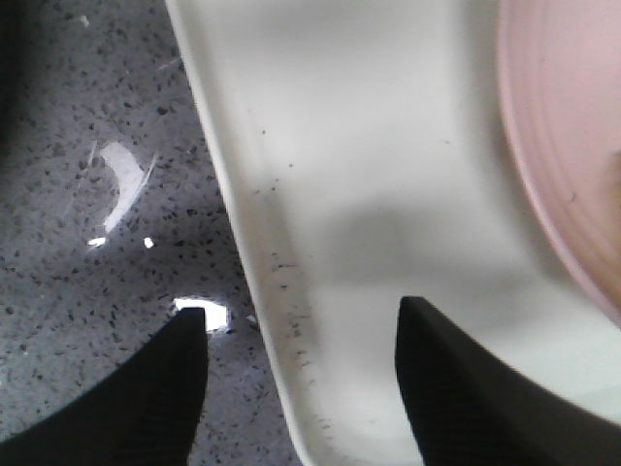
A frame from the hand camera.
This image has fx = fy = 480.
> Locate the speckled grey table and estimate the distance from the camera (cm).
(88, 194), 16.4 centimeters
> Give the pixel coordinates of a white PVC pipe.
I can't answer that: there isn't a white PVC pipe in the photo.
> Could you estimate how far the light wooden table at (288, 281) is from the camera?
There isn't a light wooden table in this view.
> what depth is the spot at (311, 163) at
Approximately 15.6 centimeters.
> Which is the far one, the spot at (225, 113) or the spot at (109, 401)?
The spot at (225, 113).
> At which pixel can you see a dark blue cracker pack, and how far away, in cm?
I can't find the dark blue cracker pack in this picture.
